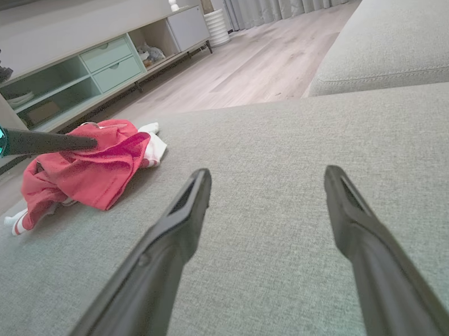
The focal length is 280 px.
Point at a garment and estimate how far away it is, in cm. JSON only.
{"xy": [86, 172], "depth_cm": 28.9}
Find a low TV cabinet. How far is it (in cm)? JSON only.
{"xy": [86, 75], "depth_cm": 192.5}
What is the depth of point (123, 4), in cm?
248.7
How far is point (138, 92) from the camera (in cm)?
250.7
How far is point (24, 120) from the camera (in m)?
1.73
